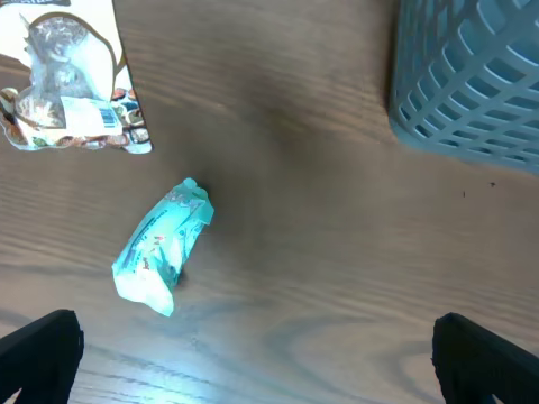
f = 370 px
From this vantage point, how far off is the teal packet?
In this image, the depth of the teal packet is roughly 292 mm.

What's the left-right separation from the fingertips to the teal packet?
Measured sideways from the fingers, the position of the teal packet is 85 mm left.

